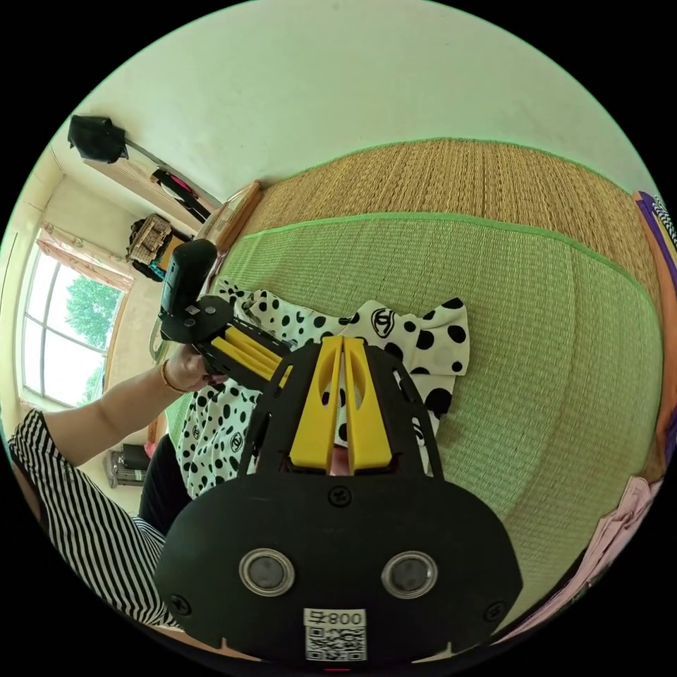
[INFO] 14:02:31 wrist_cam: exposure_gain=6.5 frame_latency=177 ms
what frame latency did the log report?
177 ms
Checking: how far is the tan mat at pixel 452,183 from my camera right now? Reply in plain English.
9.1 in, roughly.
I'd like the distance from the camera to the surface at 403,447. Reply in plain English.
I'd say 2.4 in.
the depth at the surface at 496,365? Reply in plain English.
It's 6.3 in away.
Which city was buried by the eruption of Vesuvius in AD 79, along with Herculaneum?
Pompeii
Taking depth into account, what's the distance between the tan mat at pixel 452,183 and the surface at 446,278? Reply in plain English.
Somewhere around 7.7 in.
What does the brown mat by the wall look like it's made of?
It looks like woven straw or a similar plant fibre.
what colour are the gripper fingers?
Yellow
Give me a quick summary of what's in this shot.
A fisheye view of someone in a striped top using hand-held grippers on a polka-dot garment laid on a woven mat, with a window off to the left.
